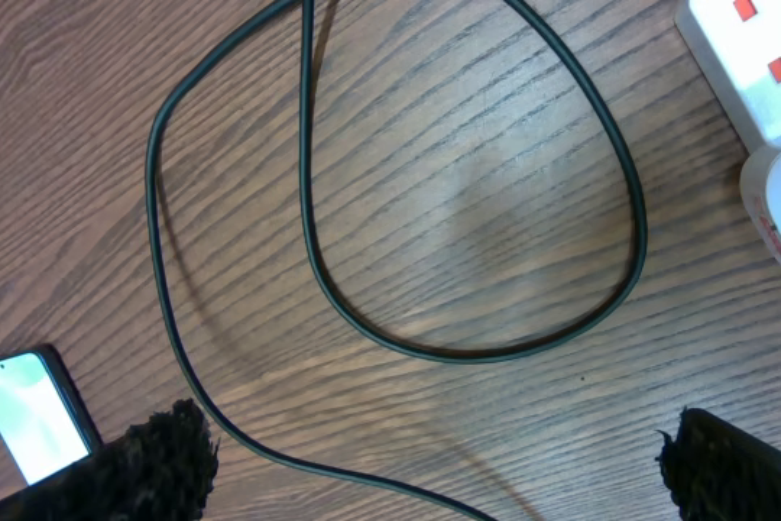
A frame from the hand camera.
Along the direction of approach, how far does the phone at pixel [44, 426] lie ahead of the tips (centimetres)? about 15.5 cm
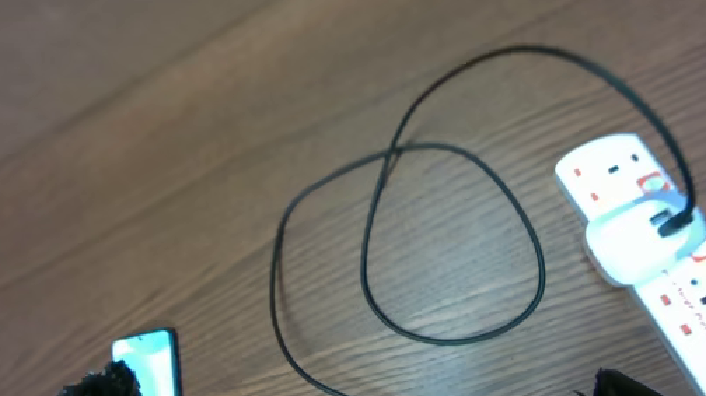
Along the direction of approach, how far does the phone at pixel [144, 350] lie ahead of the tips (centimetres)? about 28.3 cm
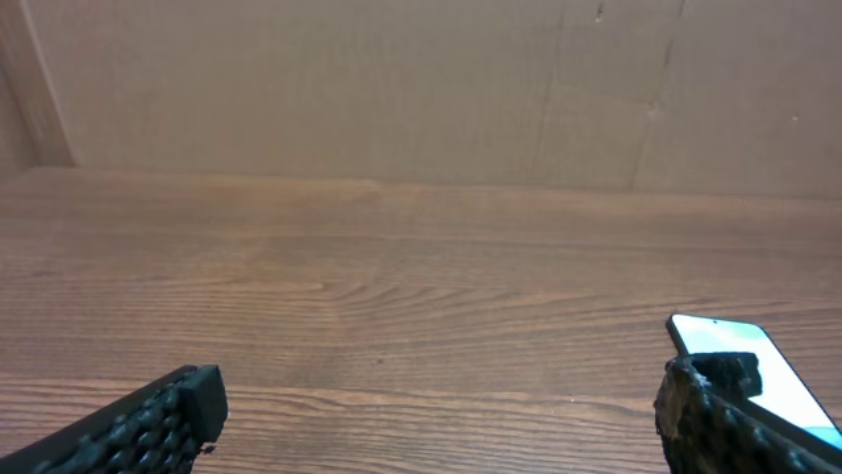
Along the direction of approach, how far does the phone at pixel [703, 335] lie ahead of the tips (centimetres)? about 20.8 cm
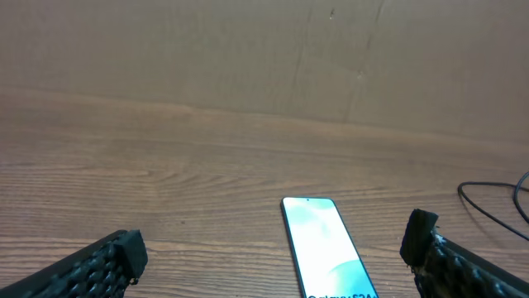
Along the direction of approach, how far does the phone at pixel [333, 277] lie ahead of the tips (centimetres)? about 11.5 cm
